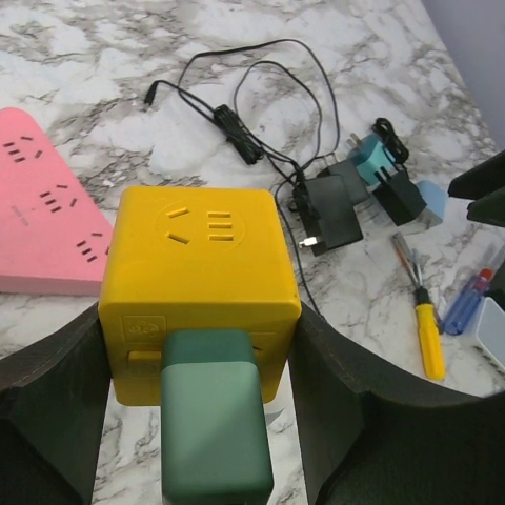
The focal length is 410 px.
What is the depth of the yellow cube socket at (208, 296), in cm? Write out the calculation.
True size ≈ 5.7 cm
Opposite edges: (100, 296), (298, 296)
Size in the image = 298 - 100 = 198 px
Distance = focal length × true size / size in the image = 410 × 5.7 / 198 = 11.8 cm
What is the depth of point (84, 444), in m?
0.109
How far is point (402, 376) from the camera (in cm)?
8.1
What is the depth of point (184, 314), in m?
0.117
